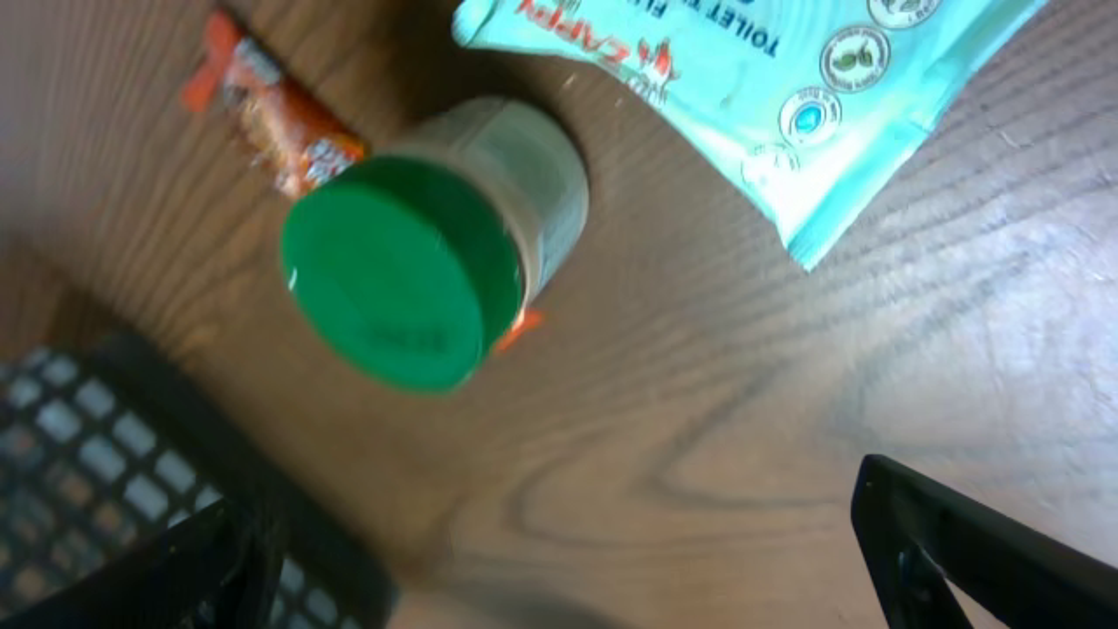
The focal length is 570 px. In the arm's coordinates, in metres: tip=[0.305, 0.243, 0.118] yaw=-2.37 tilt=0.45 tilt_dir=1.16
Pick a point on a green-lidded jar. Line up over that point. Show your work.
Green-lidded jar: pixel (439, 262)
Spot straight below the gripper: (711, 219)
Gap right in the picture ~ -0.055 m
Gap up in the picture ~ 0.011 m (measured in the arm's xy plane; from this camera angle, the point appears below the landing spot)
Picture right, in the arm's axes = (cos(yaw), sin(yaw)) = (cos(-2.37), sin(-2.37)) = (-0.717, -0.697)
Picture up, in the arm's axes = (-sin(yaw), cos(yaw)) = (0.697, -0.717)
Move = gap right * picture right + gap up * picture up = -0.055 * (-0.717, -0.697) + 0.011 * (0.697, -0.717) = (0.047, 0.030) m
Goal = tip + move = (0.305, 0.243) + (0.047, 0.030) = (0.352, 0.273) m
Length of the move = sqrt(0.047**2 + 0.030**2) = 0.056 m
Already lined up (within 0.02 m)? 0.056 >= 0.02, so no
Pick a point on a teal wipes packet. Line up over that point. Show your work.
Teal wipes packet: pixel (769, 88)
Spot straight below the gripper: (711, 219)
Gap right in the picture ~ 0.012 m
Gap up in the picture ~ 0.050 m
Picture right, in the arm's axes = (cos(yaw), sin(yaw)) = (cos(-2.37), sin(-2.37)) = (-0.717, -0.697)
Picture up, in the arm's axes = (-sin(yaw), cos(yaw)) = (0.697, -0.717)
Move = gap right * picture right + gap up * picture up = 0.012 * (-0.717, -0.697) + 0.050 * (0.697, -0.717) = (0.026, -0.044) m
Goal = tip + move = (0.305, 0.243) + (0.026, -0.044) = (0.331, 0.199) m
Length of the move = sqrt(0.026**2 + (-0.044)**2) = 0.051 m
Already lined up (within 0.02 m)? 0.051 >= 0.02, so no
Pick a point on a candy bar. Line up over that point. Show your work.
Candy bar: pixel (282, 123)
Spot straight below the gripper: (711, 219)
Gap right in the picture ~ -0.174 m
Gap up in the picture ~ 0.016 m
Picture right, in the arm's axes = (cos(yaw), sin(yaw)) = (cos(-2.37), sin(-2.37)) = (-0.717, -0.697)
Picture up, in the arm's axes = (-sin(yaw), cos(yaw)) = (0.697, -0.717)
Move = gap right * picture right + gap up * picture up = -0.174 * (-0.717, -0.697) + 0.016 * (0.697, -0.717) = (0.136, 0.110) m
Goal = tip + move = (0.305, 0.243) + (0.136, 0.110) = (0.441, 0.353) m
Length of the move = sqrt(0.136**2 + 0.110**2) = 0.175 m
Already lined up (within 0.02 m)? 0.175 >= 0.02, so no
